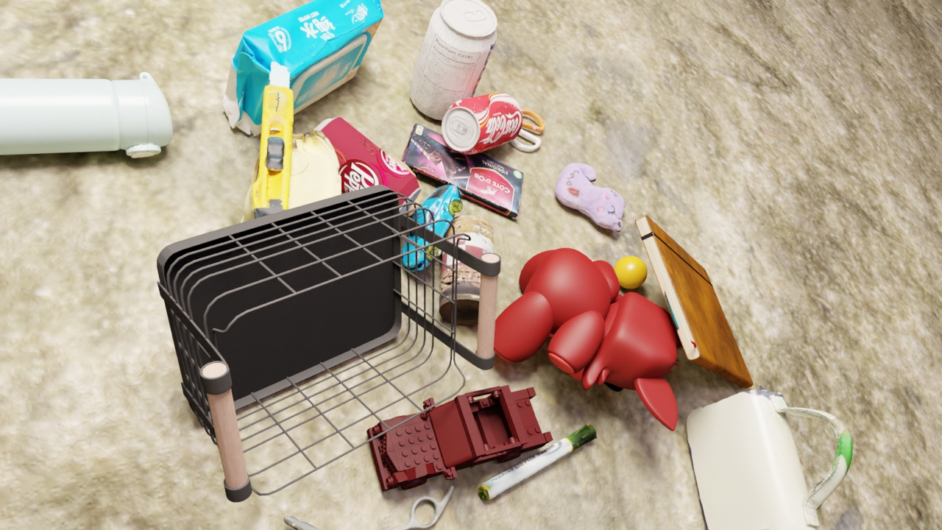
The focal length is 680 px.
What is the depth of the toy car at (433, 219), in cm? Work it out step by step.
Edge pixels: (449, 183), (408, 270)
True span parallel to the image plane ≈ 10.2 cm
Span in pixels = √((449 - 408)² + (270 - 183)²) = 96 px
Depth = focal length × true span / span in pixels = 680 × 10.2 / 96 = 72.2 cm
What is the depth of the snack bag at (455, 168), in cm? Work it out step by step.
Edge pixels: (406, 146), (520, 198)
True span parallel to the image plane ≈ 15.1 cm
Span in pixels = √((520 - 406)² + (198 - 146)²) = 125 px
Depth = focal length × true span / span in pixels = 680 × 15.1 / 125 = 82.1 cm
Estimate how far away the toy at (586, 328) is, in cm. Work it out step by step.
Edge pixels: (495, 321), (676, 399)
True span parallel to the image plane ≈ 20.4 cm
Span in pixels = √((676 - 495)² + (399 - 321)²) = 197 px
Depth = focal length × true span / span in pixels = 680 × 20.4 / 197 = 70.4 cm
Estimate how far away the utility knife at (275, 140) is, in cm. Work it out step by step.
Edge pixels: (277, 62), (267, 215)
True span parallel to the image plane ≈ 13.1 cm
Span in pixels = √((277 - 267)² + (215 - 62)²) = 153 px
Depth = focal length × true span / span in pixels = 680 × 13.1 / 153 = 58.2 cm
